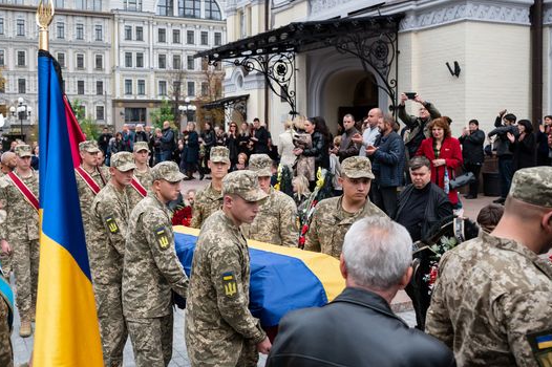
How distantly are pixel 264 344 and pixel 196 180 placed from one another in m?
16.4

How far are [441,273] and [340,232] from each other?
7.87 feet

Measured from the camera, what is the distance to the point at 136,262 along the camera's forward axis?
4.57 m

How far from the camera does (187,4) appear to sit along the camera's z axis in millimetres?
68872

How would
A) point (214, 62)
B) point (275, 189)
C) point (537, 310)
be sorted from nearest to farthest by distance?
point (537, 310), point (275, 189), point (214, 62)

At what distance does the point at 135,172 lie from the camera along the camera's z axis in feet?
26.8

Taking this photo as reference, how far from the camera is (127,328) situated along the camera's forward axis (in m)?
5.15

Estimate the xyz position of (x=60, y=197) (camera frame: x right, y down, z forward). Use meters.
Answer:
(-1.29, 0.09, 3.20)

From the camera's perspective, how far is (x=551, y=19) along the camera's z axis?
13874 mm

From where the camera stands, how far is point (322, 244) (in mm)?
5554

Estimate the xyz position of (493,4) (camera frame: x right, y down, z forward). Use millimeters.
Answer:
(5093, -4222, 13396)

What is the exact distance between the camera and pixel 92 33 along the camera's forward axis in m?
62.4

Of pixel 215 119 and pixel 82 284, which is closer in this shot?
pixel 82 284

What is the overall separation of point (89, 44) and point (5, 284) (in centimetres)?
6490

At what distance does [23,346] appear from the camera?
631 cm

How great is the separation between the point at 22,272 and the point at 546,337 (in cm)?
645

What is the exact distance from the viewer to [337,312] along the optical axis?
7.00ft

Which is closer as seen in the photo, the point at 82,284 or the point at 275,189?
the point at 82,284

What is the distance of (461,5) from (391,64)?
235 centimetres

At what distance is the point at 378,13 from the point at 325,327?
547 inches

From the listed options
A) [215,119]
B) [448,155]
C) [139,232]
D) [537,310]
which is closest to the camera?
[537,310]

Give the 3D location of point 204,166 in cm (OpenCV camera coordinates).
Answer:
(-266, -64, 2015)
